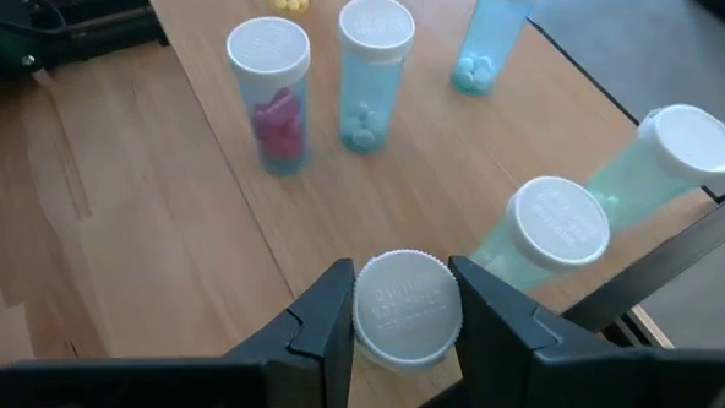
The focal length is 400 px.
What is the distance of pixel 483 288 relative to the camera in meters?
0.084

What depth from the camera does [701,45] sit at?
1839 millimetres

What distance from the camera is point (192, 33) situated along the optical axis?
207mm

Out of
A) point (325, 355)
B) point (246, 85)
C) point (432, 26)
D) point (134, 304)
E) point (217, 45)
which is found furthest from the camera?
point (134, 304)

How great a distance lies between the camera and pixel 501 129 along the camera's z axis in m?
0.195

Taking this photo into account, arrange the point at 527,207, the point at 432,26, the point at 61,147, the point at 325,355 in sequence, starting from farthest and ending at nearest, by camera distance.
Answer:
the point at 61,147 > the point at 432,26 > the point at 527,207 > the point at 325,355

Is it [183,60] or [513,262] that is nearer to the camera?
[513,262]

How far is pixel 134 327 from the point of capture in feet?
0.900

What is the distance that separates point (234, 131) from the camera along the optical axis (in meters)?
0.182

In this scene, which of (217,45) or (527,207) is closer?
(527,207)

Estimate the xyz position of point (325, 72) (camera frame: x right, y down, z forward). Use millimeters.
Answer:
(-19, -67, 202)

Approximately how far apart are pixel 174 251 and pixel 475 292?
0.907ft

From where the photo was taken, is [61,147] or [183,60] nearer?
[183,60]

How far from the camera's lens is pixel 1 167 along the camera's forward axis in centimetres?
32.1

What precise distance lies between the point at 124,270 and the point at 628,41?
2214 millimetres

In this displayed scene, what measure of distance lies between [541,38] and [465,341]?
207 mm

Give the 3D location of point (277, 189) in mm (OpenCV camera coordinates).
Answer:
(-36, -6, 170)

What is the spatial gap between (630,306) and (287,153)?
5.24 inches

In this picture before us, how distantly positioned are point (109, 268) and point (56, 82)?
199 mm

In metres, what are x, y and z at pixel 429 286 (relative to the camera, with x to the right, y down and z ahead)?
(0.016, 0.019, 0.092)

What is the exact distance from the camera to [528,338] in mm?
63

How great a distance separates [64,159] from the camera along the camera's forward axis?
0.329m
